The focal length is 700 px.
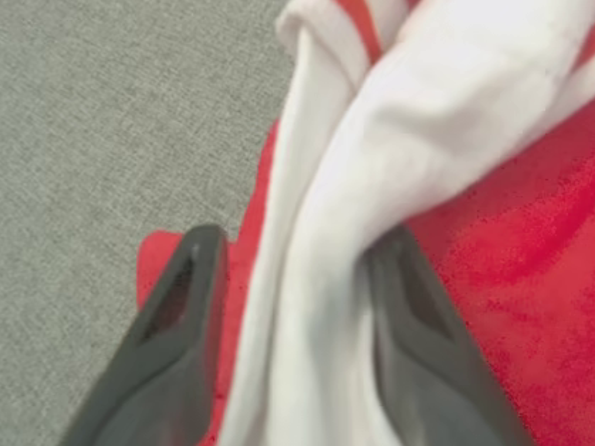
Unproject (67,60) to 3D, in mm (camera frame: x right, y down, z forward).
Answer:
(-81, -57, 240)

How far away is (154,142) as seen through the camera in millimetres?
194

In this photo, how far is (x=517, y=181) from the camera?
0.125m

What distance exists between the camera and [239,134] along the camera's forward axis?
0.176 metres

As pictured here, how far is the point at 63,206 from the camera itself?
0.203 metres

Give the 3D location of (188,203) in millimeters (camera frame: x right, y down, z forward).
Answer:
(-27, -5, 173)

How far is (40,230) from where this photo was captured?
20.3cm

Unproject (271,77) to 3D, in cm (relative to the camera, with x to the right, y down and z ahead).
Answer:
(-0.7, -3.8, 18.1)

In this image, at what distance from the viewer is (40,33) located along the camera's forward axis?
10.14 inches

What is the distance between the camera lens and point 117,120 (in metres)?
0.209

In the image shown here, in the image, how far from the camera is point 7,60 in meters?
0.261

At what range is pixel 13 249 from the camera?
20.6 centimetres
